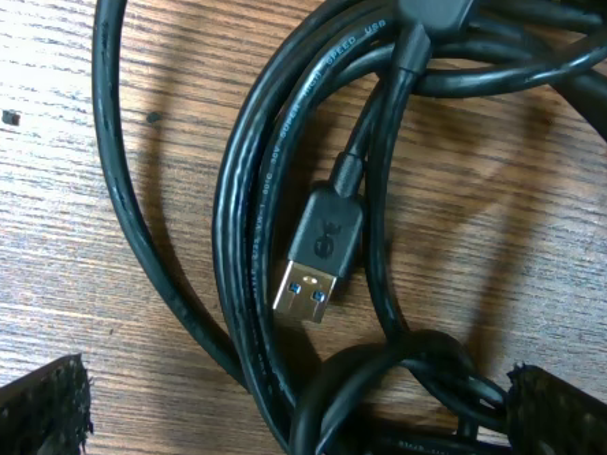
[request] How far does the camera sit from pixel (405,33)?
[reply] Roughly 0.087 metres from the viewpoint.
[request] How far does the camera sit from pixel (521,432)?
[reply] Roughly 0.093 metres from the viewpoint.
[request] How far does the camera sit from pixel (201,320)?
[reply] Roughly 0.116 metres from the viewpoint.
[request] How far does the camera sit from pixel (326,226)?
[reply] Roughly 0.103 metres from the viewpoint.
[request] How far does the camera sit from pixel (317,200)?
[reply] Roughly 0.103 metres from the viewpoint.
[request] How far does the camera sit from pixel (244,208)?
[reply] Roughly 0.101 metres from the viewpoint.
